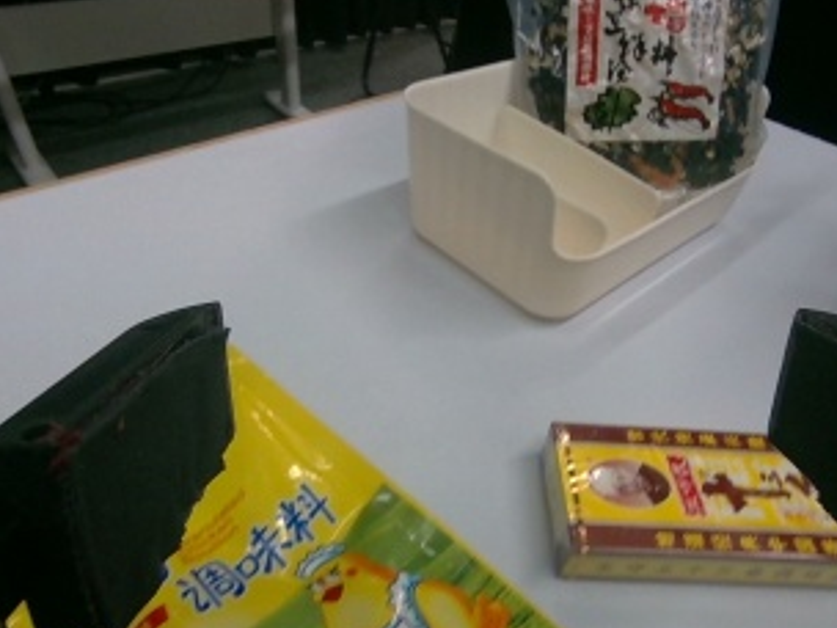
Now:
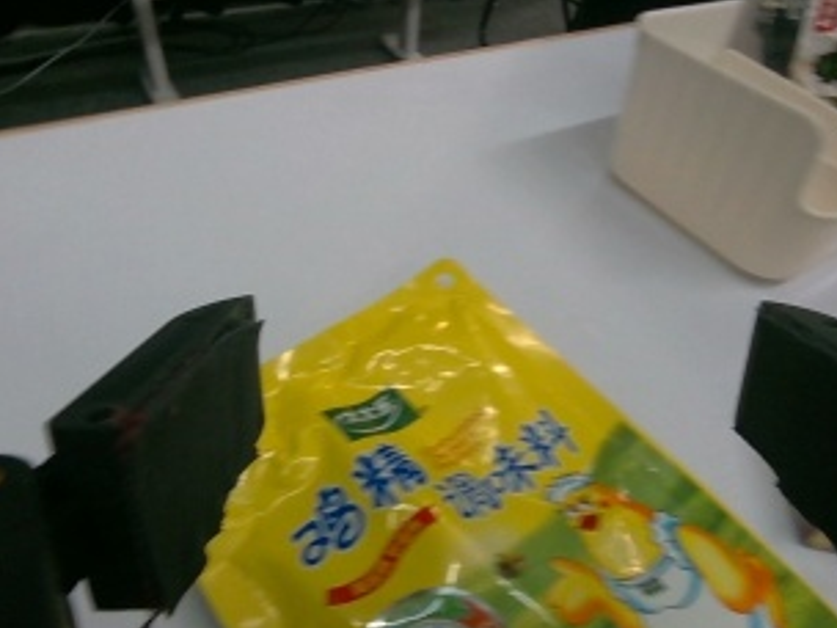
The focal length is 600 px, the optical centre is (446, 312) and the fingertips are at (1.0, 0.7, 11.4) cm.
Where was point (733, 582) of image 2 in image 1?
out of view
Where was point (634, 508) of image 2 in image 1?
[378, 572]
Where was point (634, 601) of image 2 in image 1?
out of view
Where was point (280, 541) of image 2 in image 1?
out of view
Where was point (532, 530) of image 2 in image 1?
[273, 611]
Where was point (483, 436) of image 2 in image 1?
[240, 520]
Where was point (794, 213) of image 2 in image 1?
[553, 259]
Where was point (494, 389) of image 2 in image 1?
[259, 471]
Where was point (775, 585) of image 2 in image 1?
[508, 627]
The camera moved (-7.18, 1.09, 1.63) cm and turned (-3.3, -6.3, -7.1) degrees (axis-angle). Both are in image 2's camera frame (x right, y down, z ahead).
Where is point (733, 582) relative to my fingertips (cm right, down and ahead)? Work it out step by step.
Same point in image 1: out of view, so can't triangulate
Depth ≈ 17.9 cm
Right of the camera ≈ 8.7 cm
Down from the camera ≈ 8.2 cm
Offset = (right, down, depth) - fingertips = (8.7, 8.2, 17.9) - (1.0, 0.7, 11.4) = (7.7, 7.5, 6.5) cm
Between the fingers? no
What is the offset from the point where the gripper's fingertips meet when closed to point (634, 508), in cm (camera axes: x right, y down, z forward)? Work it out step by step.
Same point in image 1: (378, 572)
Lens distortion: small
With the camera's turn undone = (378, 572) rotated by (3.3, 6.3, 7.1) degrees = (416, 524)
Disparity in x = 416 - 634 = -218 px
Pixels from centre = 416 - 446 = -30 px
Depth = (focal length · move right - pixels from centre · move ahead) / disparity = (600 · (-7.18) - (-30) · 1.63) / (-218) = (-4308 - (-48.9)) / (-218) = -4259.1 / (-218) = 19.5 cm
Right of the camera = (x - centre x) · depth / focal length = (634 - 446) · 19.5 / 600 = 6.1 cm
Down from the camera = (y - centre y) · depth / focal length = (508 - 312) · 19.5 / 600 = 6.4 cm
Offset = (right, down, depth) - fingertips = (6.1, 6.4, 19.5) - (1.0, 0.7, 11.4) = (5.1, 5.7, 8.1) cm
Between the fingers? no
